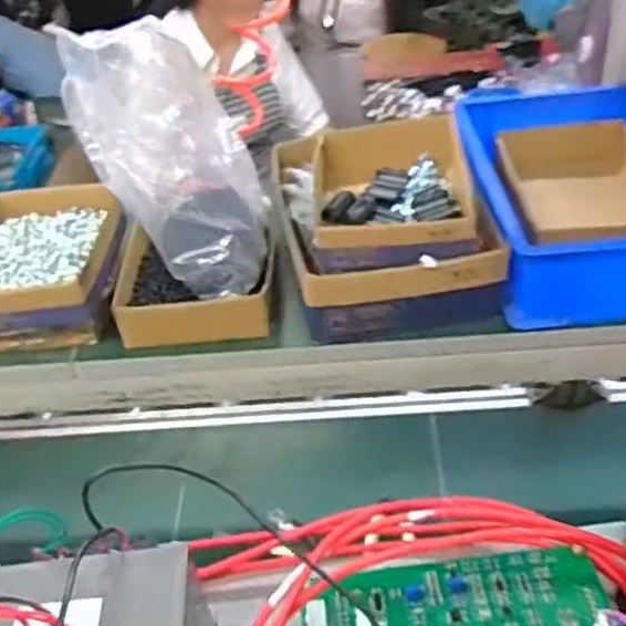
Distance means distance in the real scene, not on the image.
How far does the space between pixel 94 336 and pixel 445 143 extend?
1.223 ft

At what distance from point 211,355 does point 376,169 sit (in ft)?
0.797

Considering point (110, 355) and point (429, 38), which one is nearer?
point (110, 355)

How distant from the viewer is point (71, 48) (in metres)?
0.588

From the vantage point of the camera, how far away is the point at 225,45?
1.791 meters

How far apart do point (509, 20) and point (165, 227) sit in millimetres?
2180

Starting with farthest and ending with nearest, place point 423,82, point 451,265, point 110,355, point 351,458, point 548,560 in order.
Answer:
1. point 423,82
2. point 351,458
3. point 110,355
4. point 451,265
5. point 548,560

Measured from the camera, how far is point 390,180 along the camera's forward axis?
2.332 ft

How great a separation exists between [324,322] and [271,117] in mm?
1418

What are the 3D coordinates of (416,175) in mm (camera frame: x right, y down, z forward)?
(98, -129, 708)

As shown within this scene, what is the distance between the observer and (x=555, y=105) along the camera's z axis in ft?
2.675

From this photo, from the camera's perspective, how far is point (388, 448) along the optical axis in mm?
1196

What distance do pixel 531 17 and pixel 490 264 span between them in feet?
6.049

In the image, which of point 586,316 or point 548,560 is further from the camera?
point 586,316

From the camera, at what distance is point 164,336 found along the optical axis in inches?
26.08

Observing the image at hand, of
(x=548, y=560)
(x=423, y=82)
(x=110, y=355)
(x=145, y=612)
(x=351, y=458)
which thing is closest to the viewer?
(x=145, y=612)

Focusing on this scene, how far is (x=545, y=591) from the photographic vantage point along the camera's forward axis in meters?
0.420

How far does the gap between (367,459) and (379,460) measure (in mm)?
20

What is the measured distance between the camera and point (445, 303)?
0.640 m

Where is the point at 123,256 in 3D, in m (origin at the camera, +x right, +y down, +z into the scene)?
(-0.180, -0.053, 0.712)

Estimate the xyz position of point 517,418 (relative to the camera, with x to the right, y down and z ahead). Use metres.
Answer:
(0.313, 0.163, 1.130)

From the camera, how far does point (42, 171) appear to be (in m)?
1.853

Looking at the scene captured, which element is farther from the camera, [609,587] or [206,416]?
[206,416]
